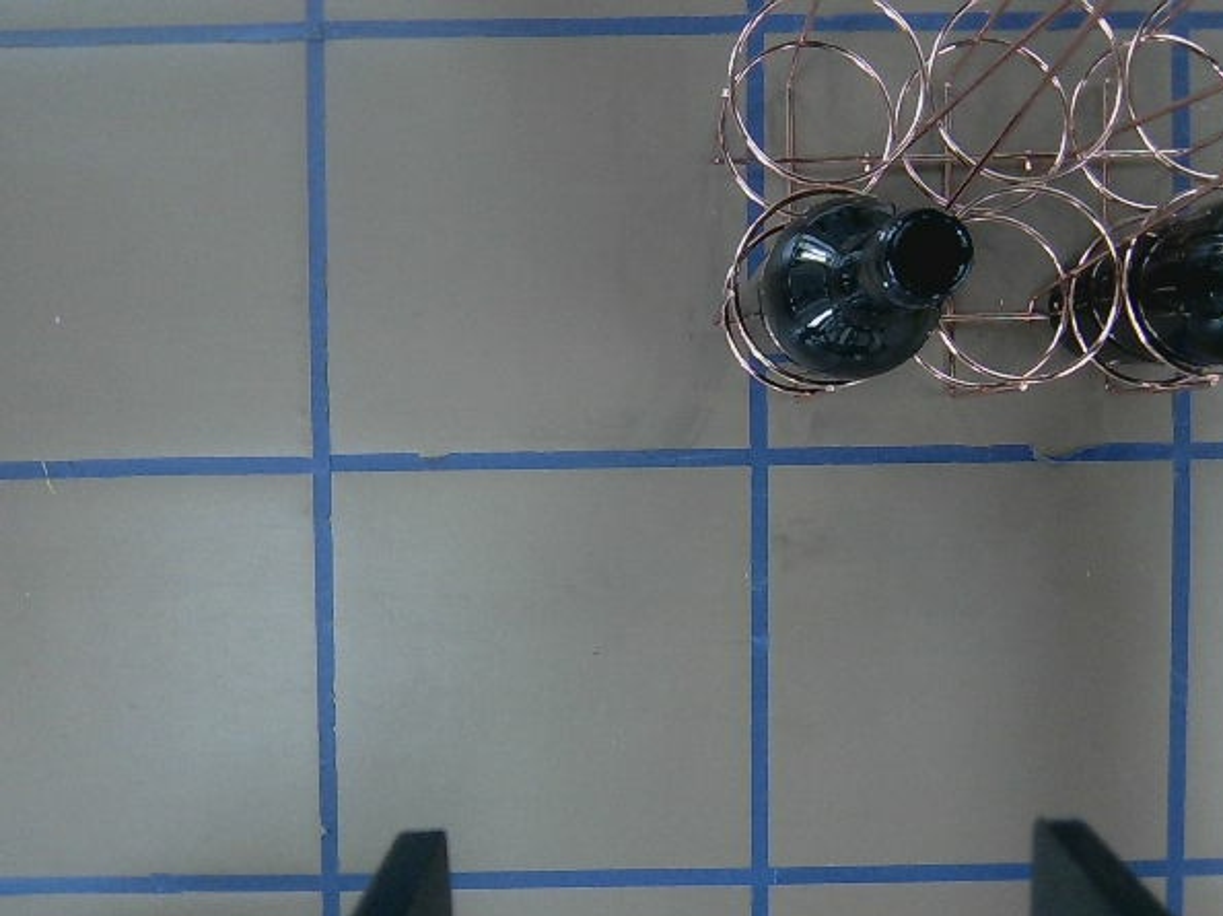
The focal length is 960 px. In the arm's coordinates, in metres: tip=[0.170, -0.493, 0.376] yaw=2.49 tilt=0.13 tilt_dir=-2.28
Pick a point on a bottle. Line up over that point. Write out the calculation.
Bottle: pixel (890, 276)
Spot straight below the gripper: (683, 611)
Offset right in the picture ≈ 0.058 m
Offset up in the picture ≈ 0.122 m
Picture right, in the arm's axes = (cos(yaw), sin(yaw)) = (cos(2.49), sin(2.49)) = (-0.795, 0.606)
Picture up, in the arm's axes = (-sin(yaw), cos(yaw)) = (-0.606, -0.795)
Move = offset right · picture right + offset up · picture up = 0.058 · (-0.795, 0.606) + 0.122 · (-0.606, -0.795) = (-0.120, -0.062) m
Target = tip + move = (0.170, -0.493) + (-0.120, -0.062) = (0.050, -0.555) m
Distance to move = √((-0.120)² + (-0.062)²) = 0.135 m
Already lined up (within 0.02 m)? 0.135 ≥ 0.02, so no
